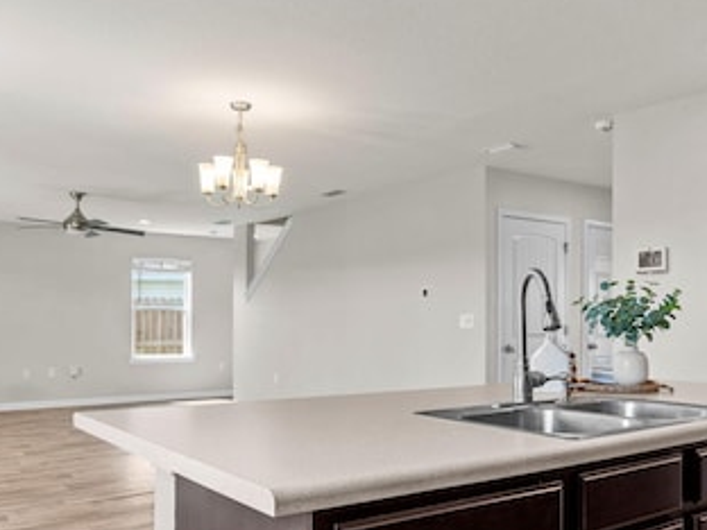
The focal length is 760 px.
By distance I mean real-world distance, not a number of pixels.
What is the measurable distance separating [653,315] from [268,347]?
22.0ft

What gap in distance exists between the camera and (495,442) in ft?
5.20

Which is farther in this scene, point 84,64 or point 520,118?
point 520,118

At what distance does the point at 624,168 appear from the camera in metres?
4.46

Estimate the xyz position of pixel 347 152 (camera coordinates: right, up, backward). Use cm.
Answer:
(-3, 83, -572)

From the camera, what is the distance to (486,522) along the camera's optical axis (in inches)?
55.8

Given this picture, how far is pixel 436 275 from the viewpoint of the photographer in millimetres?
6486

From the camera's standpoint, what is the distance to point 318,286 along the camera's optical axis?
321 inches

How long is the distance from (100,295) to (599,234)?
6.65 m

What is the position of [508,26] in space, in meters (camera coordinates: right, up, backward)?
(0.67, 1.01, -3.25)

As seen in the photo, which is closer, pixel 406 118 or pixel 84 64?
pixel 84 64

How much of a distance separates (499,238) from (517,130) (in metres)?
1.35

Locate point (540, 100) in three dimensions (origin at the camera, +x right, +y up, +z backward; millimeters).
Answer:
(1066, 923, -4303)

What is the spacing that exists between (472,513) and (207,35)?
2624 mm

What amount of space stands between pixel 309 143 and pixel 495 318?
2.03m

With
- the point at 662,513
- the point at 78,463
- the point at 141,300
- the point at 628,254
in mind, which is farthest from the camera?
the point at 141,300

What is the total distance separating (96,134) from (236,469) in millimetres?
4375

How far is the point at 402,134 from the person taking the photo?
515 cm

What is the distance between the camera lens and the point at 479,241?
6.05m

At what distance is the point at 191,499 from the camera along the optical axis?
5.24 ft

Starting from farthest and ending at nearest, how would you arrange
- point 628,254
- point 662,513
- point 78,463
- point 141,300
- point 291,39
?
point 141,300 > point 78,463 > point 628,254 > point 291,39 > point 662,513

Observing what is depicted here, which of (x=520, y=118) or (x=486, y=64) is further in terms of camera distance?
(x=520, y=118)

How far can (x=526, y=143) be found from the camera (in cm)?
532
